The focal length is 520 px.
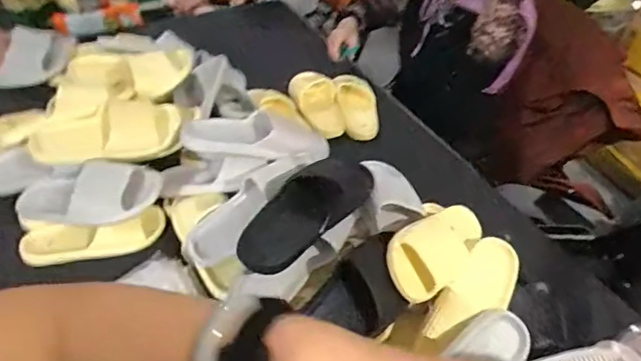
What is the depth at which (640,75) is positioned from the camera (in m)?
2.216

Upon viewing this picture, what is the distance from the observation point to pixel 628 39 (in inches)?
90.65

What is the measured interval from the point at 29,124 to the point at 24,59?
11.64 inches

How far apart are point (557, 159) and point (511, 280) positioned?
89.7 cm

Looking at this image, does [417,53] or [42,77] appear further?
[417,53]

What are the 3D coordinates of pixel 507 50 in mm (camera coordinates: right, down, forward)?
(465, -324, 1293)

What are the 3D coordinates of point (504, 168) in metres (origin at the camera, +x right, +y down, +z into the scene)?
(0.593, -0.037, 1.669)

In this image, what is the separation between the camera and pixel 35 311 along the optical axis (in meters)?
0.352

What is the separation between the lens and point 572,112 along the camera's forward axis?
4.960 feet

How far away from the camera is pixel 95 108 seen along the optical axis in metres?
0.991

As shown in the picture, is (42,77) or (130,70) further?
(42,77)

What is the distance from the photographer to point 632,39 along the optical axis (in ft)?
7.429

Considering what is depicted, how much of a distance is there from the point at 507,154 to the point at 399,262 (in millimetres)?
992

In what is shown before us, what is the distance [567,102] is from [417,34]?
0.480 metres

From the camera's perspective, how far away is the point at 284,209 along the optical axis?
78.8 cm

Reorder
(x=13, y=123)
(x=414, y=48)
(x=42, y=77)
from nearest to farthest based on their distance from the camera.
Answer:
(x=13, y=123)
(x=42, y=77)
(x=414, y=48)

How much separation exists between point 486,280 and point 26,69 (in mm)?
1165

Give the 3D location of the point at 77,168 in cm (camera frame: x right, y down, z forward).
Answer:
(-44.9, -2.3, 95.9)

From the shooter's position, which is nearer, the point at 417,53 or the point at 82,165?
the point at 82,165

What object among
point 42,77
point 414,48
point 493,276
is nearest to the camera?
point 493,276

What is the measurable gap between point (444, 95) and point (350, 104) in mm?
401

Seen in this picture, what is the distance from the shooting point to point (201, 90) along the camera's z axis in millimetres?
1215

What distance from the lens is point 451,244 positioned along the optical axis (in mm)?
853
